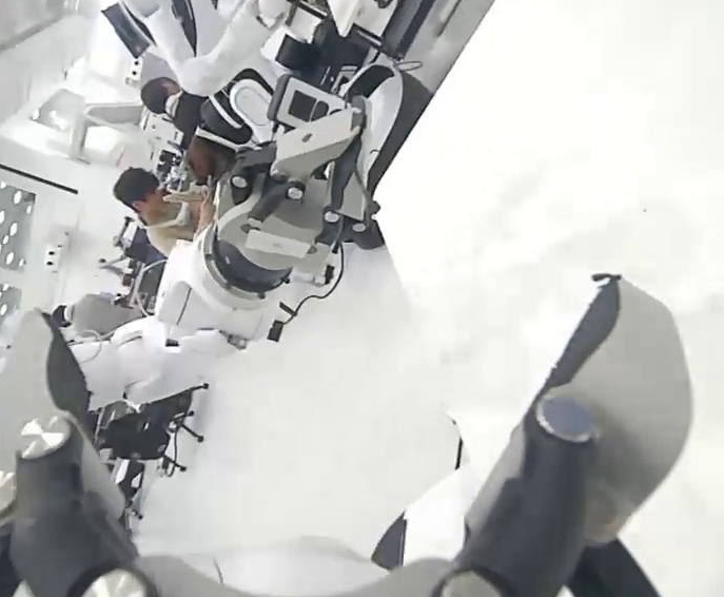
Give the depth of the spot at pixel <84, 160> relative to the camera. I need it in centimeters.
Looks like 489.6cm.
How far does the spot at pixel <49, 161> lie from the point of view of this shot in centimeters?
Depth: 477.9cm.
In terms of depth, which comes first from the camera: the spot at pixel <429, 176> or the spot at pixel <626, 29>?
Looks like the spot at pixel <626, 29>.
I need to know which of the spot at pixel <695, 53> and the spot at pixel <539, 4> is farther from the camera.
My answer is the spot at pixel <539, 4>.
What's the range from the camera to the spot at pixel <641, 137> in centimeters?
It's roughly 31.8cm from the lens.
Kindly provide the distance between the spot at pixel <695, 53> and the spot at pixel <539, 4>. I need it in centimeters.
19.3cm or so.
